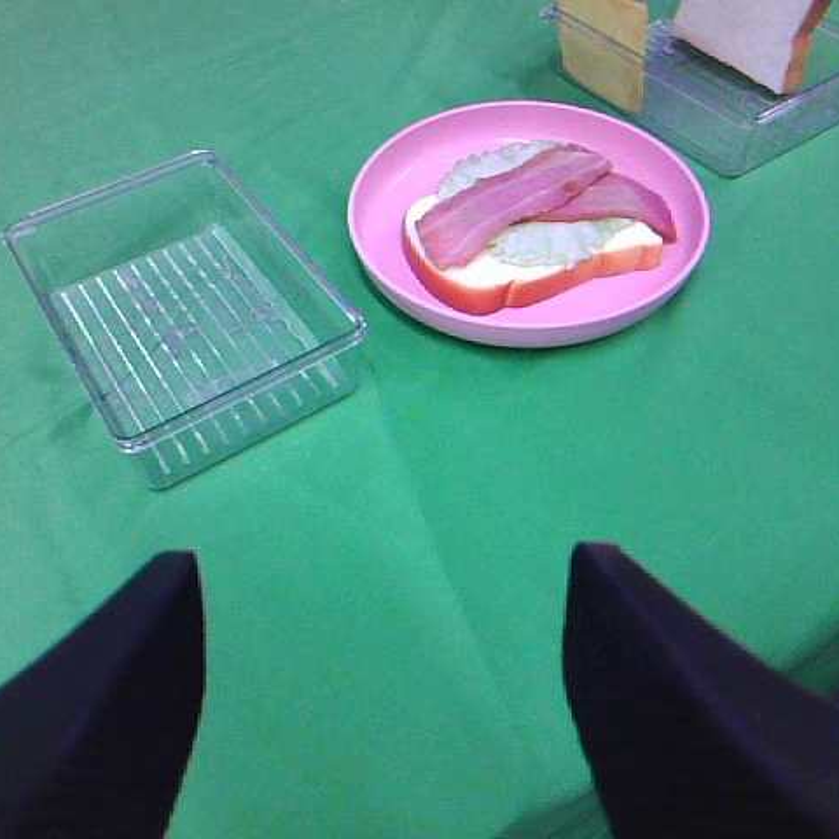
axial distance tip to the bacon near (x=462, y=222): 40.4 centimetres.
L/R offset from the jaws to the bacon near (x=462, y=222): Right: 5.5 centimetres.
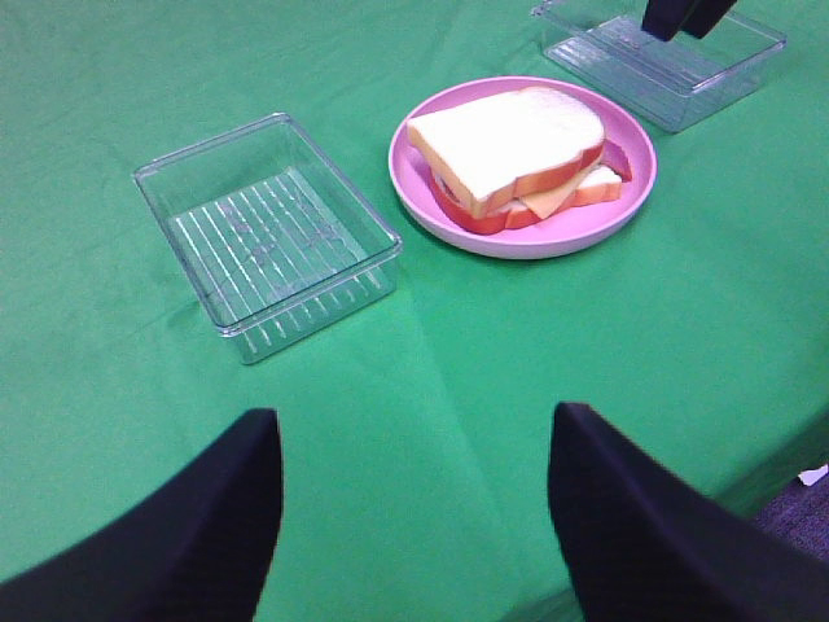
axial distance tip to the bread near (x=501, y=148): 38.9 centimetres.
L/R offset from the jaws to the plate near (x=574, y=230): Right: 13.1 centimetres.
